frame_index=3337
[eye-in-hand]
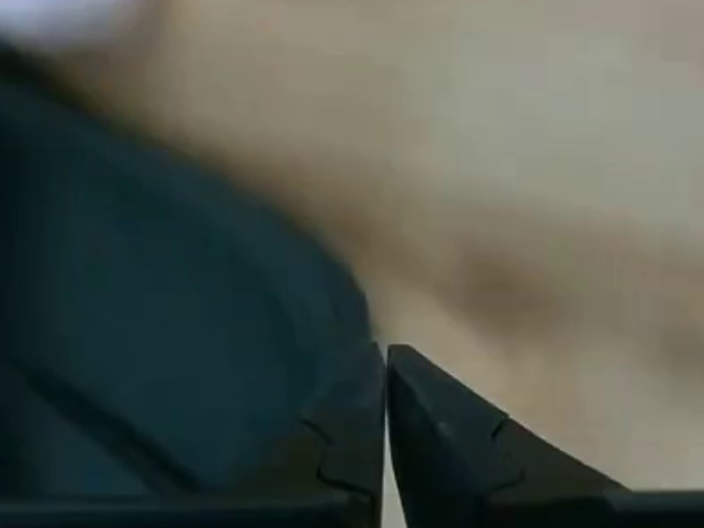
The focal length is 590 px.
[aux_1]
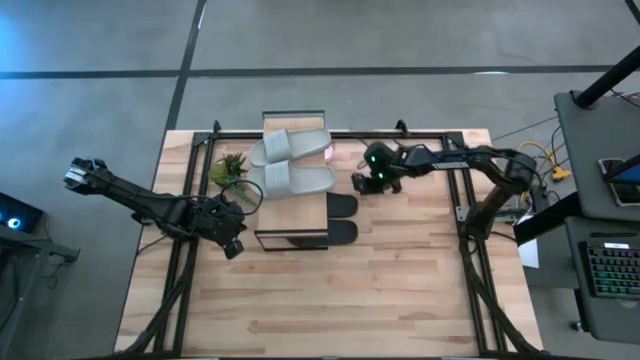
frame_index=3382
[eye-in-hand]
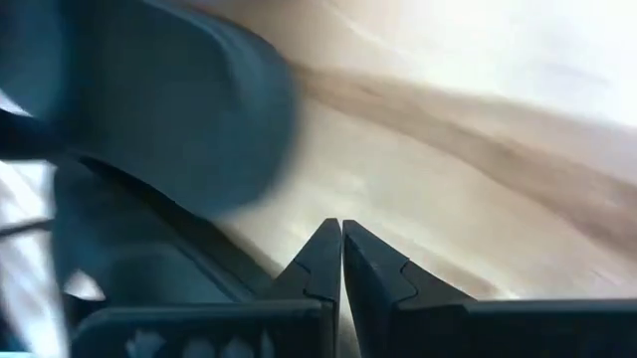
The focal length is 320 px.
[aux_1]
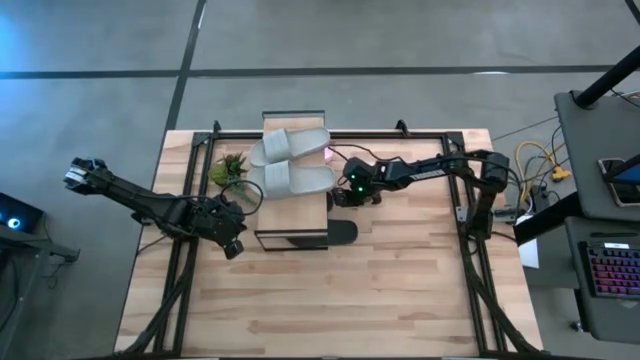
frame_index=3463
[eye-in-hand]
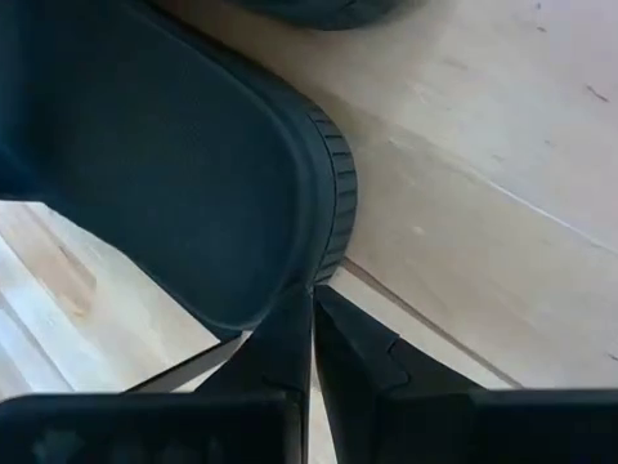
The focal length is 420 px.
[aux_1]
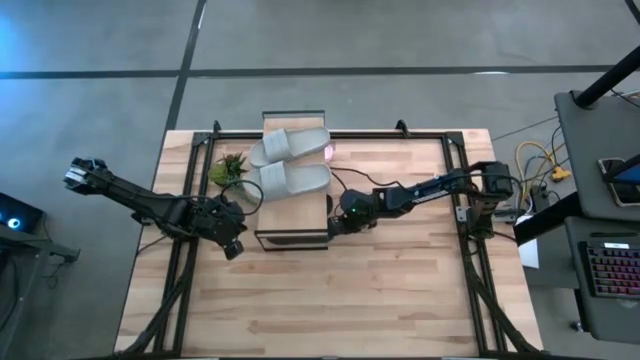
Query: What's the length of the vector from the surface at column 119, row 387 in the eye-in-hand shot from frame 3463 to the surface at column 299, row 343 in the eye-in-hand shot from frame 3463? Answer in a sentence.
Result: distance from the surface at column 119, row 387 in the eye-in-hand shot from frame 3463 to the surface at column 299, row 343 in the eye-in-hand shot from frame 3463 is roughly 0.182 m
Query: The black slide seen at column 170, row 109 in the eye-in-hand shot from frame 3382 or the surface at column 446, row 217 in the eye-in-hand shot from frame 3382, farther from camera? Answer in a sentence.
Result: In terms of distance to the camera, between the black slide seen at column 170, row 109 in the eye-in-hand shot from frame 3382 and the surface at column 446, row 217 in the eye-in-hand shot from frame 3382 the larger belongs to the black slide seen at column 170, row 109 in the eye-in-hand shot from frame 3382.
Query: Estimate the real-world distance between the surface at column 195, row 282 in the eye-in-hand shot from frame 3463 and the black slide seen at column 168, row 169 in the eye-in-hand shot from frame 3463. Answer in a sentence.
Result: The estimated distance from the black slide seen at column 168, row 169 in the eye-in-hand shot from frame 3463 to the surface at column 195, row 282 in the eye-in-hand shot from frame 3463 is 0.037 m.
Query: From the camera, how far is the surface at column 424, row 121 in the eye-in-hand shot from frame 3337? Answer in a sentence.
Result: The z-distance from the camera to the surface at column 424, row 121 in the eye-in-hand shot from frame 3337 is 0.136 m.
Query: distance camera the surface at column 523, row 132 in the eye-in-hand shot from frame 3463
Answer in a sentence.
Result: The depth of the surface at column 523, row 132 in the eye-in-hand shot from frame 3463 is 0.097 m.
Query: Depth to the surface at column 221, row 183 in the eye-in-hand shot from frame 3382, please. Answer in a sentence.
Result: The depth of the surface at column 221, row 183 in the eye-in-hand shot from frame 3382 is 0.147 m.
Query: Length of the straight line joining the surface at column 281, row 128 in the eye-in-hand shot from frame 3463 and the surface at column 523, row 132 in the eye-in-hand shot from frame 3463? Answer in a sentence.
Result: Taking depth into account, the surface at column 281, row 128 in the eye-in-hand shot from frame 3463 and the surface at column 523, row 132 in the eye-in-hand shot from frame 3463 are 0.056 m apart.
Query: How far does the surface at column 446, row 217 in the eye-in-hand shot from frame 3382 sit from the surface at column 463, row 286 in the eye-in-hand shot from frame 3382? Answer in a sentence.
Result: distance from the surface at column 463, row 286 in the eye-in-hand shot from frame 3382 to the surface at column 446, row 217 in the eye-in-hand shot from frame 3382 is roughly 0.025 m
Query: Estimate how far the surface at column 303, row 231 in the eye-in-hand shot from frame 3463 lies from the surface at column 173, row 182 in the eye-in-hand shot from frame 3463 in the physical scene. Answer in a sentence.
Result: The distance separating the surface at column 173, row 182 in the eye-in-hand shot from frame 3463 and the surface at column 303, row 231 in the eye-in-hand shot from frame 3463 is roughly 0.047 m.
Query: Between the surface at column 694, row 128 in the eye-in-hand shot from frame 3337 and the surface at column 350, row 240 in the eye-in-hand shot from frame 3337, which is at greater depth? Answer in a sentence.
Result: Ranking the surface at column 694, row 128 in the eye-in-hand shot from frame 3337 and the surface at column 350, row 240 in the eye-in-hand shot from frame 3337 by depth, the farther comes out as the surface at column 350, row 240 in the eye-in-hand shot from frame 3337.
